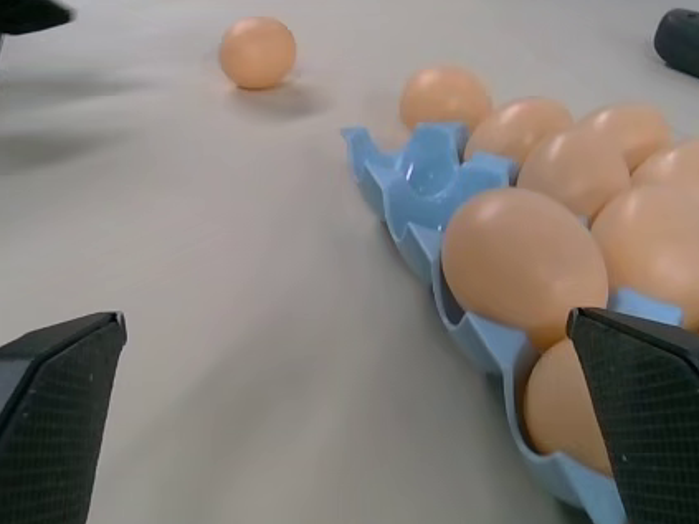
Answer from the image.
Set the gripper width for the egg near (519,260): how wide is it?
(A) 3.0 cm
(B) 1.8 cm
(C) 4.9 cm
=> (C) 4.9 cm
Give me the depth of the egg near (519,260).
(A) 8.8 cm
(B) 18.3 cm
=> (B) 18.3 cm
